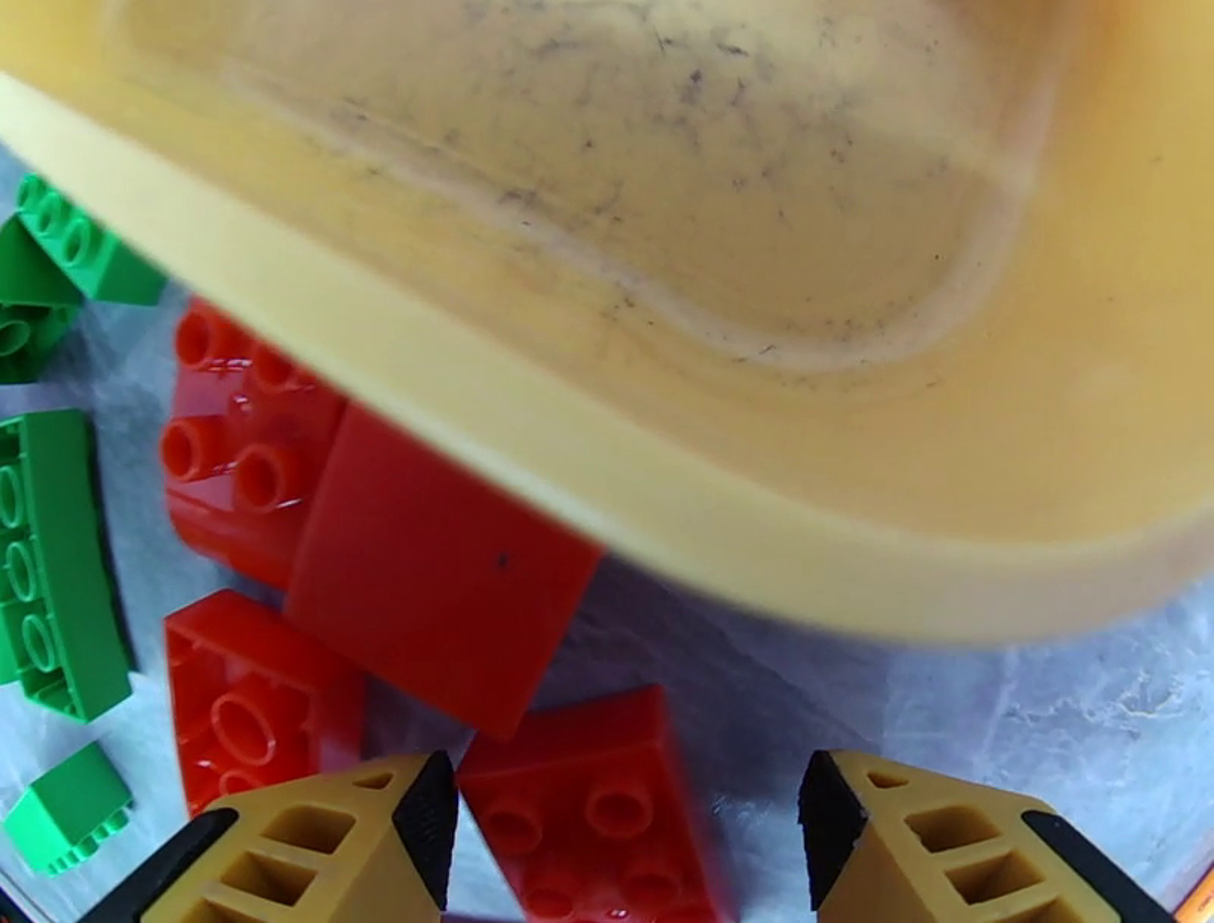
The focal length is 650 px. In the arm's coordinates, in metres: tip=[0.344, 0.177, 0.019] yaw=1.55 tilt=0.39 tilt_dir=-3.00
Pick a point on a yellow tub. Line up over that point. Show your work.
Yellow tub: at (820, 299)
Spot straight below the gripper: (637, 786)
Error right in the image ≈ 0.026 m
Error up in the image ≈ 0.073 m
Image right, in the arm's axes = (cos(yaw), sin(yaw)) = (cos(1.55), sin(1.55)) = (0.021, 1.000)
Image up, in the arm's axes = (-sin(yaw), cos(yaw)) = (-1.000, 0.021)
Move = error right × image right + error up × image up = 0.026 × (0.021, 1.000) + 0.073 × (-1.000, 0.021) = (-0.072, 0.028) m
Target = tip + move = (0.344, 0.177) + (-0.072, 0.028) = (0.272, 0.205) m
Distance to move = √((-0.072)² + 0.028²) = 0.077 m
Lined up before the move (within 0.02 m)? 0.077 ≥ 0.02, so no
